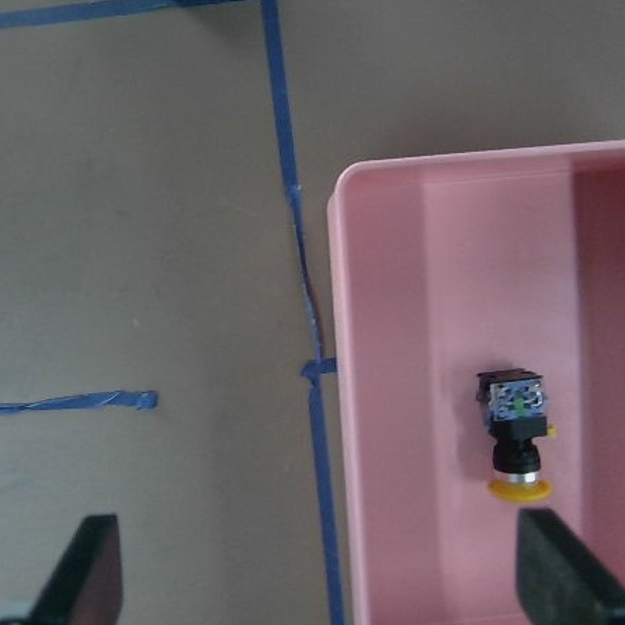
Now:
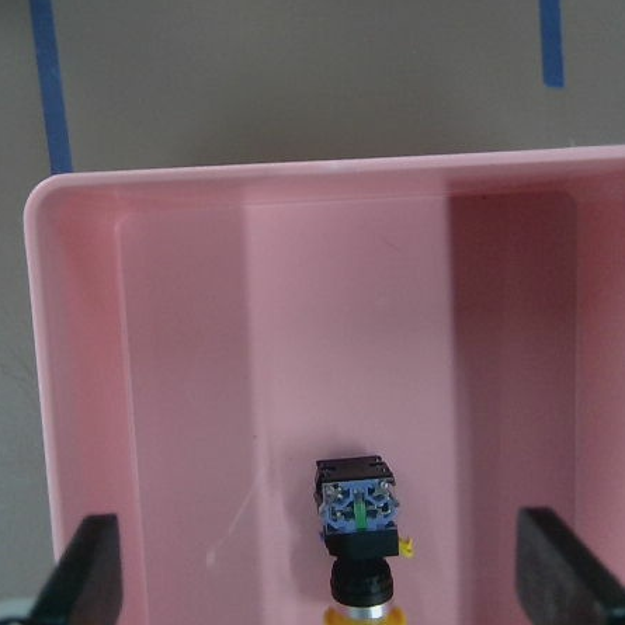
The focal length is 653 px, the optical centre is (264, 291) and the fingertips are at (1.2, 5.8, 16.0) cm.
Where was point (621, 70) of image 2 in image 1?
out of view
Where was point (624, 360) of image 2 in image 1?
out of view
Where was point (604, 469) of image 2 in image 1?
out of view
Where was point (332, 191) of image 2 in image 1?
[486, 172]
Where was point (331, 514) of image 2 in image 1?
[498, 406]
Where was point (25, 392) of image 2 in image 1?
[263, 329]
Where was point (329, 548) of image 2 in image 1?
[493, 434]
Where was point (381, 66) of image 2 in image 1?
[521, 78]
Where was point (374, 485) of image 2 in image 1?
[528, 384]
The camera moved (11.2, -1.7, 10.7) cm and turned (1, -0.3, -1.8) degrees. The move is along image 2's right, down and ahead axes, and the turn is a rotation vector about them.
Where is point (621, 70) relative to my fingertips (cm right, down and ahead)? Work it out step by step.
Same point in image 1: out of view, so can't triangulate
Depth ≈ 30.3 cm
Right of the camera = (x − centre x) × depth ÷ focal length = (621 − 264) × 30.3 ÷ 653 = 16.6 cm
Down from the camera = (y − centre y) × depth ÷ focal length = (70 − 291) × 30.3 ÷ 653 = -10.3 cm
From the fingertips = (right, down, depth) − fingertips = (16.6, -10.3, 30.3) − (1.2, 5.8, 16.0) = (15.4, -16.1, 14.3) cm
Between the fingers? no
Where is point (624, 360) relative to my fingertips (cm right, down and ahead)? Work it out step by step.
Same point in image 1: out of view, so can't triangulate
Depth ≈ 28.9 cm
Right of the camera = (x − centre x) × depth ÷ focal length = (624 − 264) × 28.9 ÷ 653 = 15.9 cm
Down from the camera = (y − centre y) × depth ÷ focal length = (360 − 291) × 28.9 ÷ 653 = 3.1 cm
From the fingertips = (right, down, depth) − fingertips = (15.9, 3.1, 28.9) − (1.2, 5.8, 16.0) = (14.7, -2.7, 12.9) cm
Between the fingers? no
